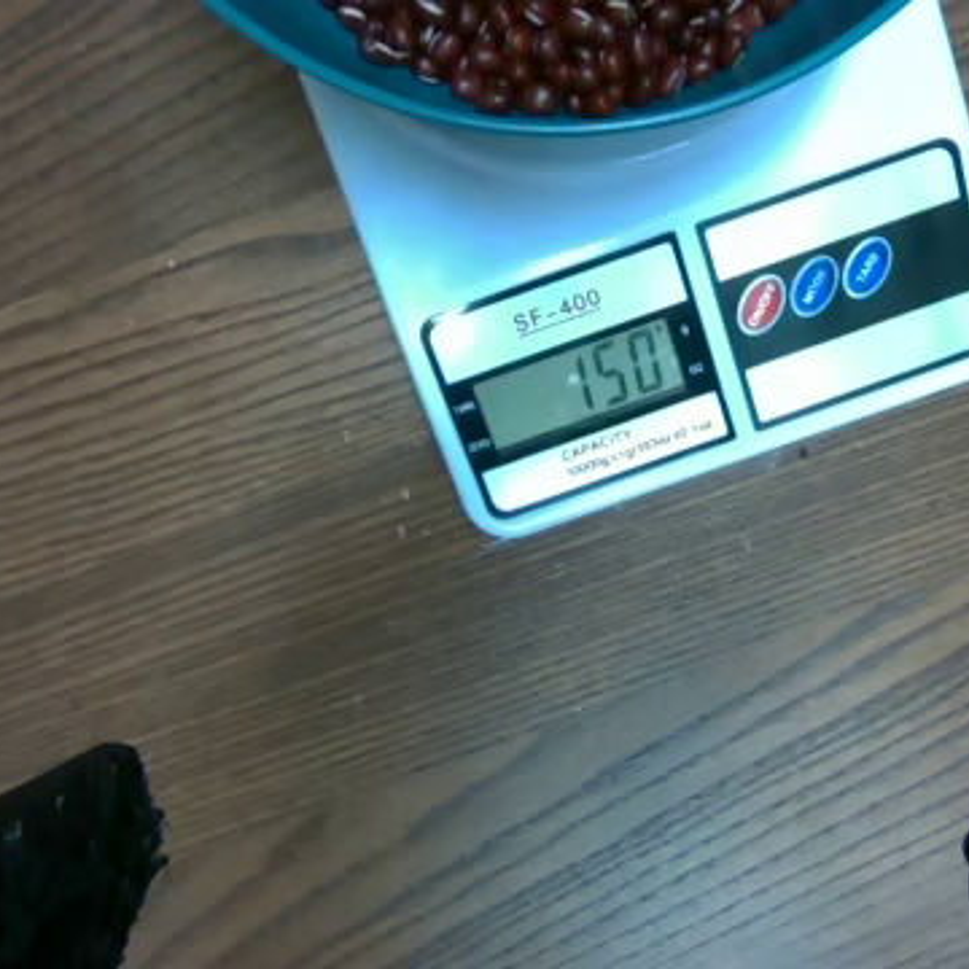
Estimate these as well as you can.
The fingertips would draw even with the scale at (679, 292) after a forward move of 15.0 cm.
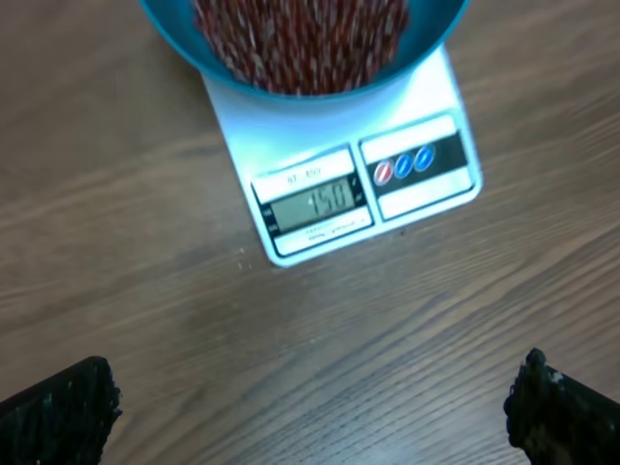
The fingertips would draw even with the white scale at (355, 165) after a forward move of 19.6 cm.
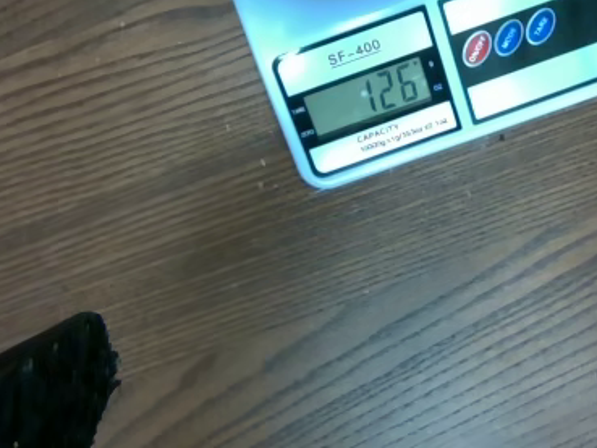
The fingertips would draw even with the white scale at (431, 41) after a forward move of 15.1 cm.
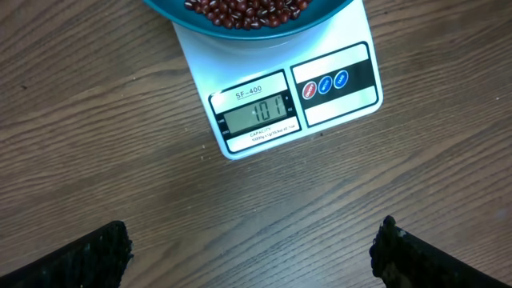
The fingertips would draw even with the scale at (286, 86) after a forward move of 15.1 cm.
